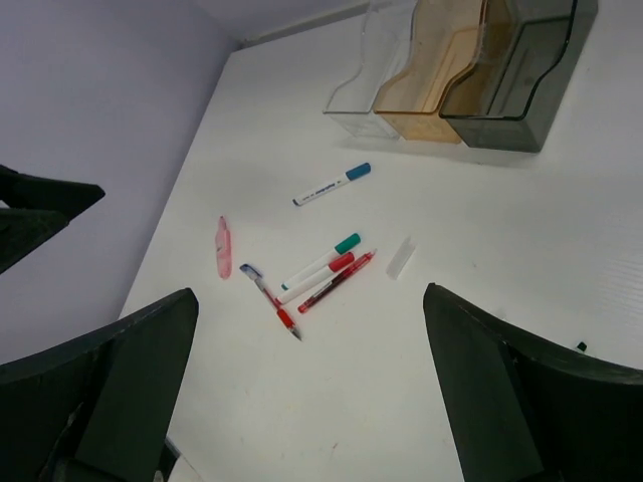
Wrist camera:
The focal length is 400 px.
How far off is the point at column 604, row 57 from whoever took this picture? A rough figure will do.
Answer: It's about 35 cm away.
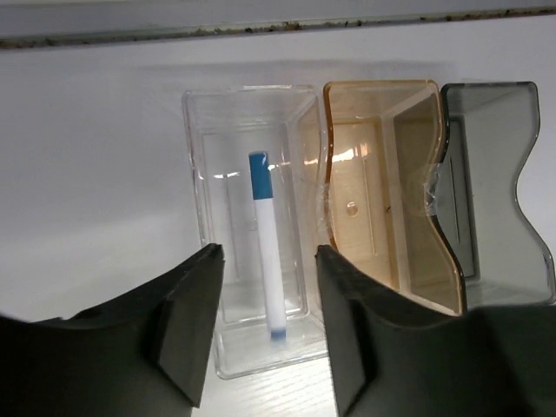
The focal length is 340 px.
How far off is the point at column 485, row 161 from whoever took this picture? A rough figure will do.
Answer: It's about 28 cm away.
